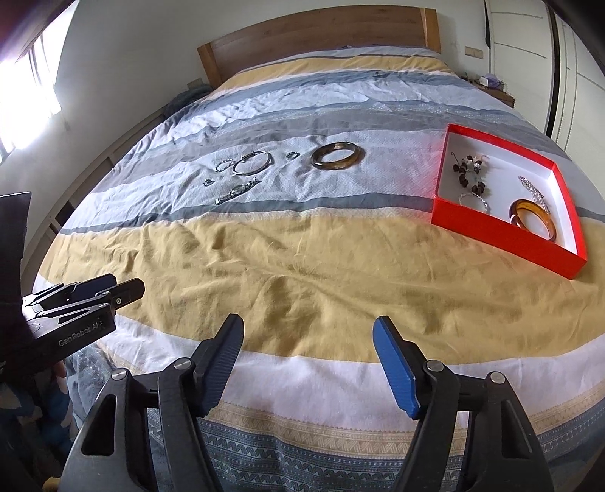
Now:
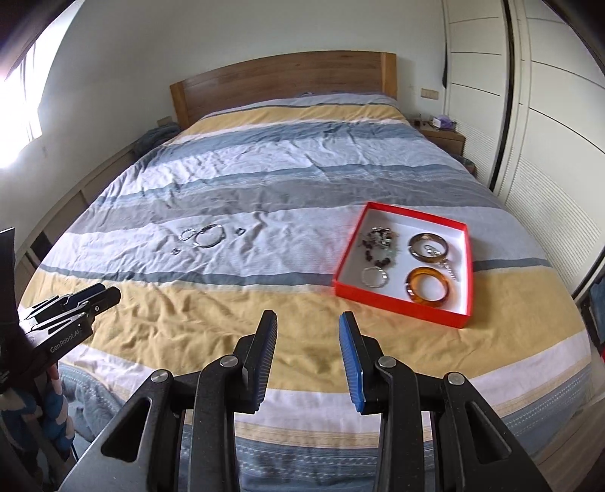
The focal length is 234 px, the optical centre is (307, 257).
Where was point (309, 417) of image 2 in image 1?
hidden
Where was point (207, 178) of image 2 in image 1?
[247, 118]
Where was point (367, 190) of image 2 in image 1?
[439, 120]
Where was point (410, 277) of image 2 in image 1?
[513, 209]
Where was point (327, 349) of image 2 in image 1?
[437, 295]
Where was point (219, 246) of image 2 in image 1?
[265, 171]
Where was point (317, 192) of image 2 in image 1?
[382, 119]
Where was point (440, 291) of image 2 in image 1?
[544, 232]
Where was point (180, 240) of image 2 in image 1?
[215, 172]
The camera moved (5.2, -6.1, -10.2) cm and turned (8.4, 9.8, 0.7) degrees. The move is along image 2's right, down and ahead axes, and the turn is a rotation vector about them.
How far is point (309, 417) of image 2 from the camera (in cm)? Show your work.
In image 1: hidden, so can't triangulate
Depth by eye ≈ 21.6 cm
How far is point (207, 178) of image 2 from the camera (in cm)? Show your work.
In image 1: (247, 118)
Lens distortion: too large to triangulate
Depth by eye ≈ 71.6 cm
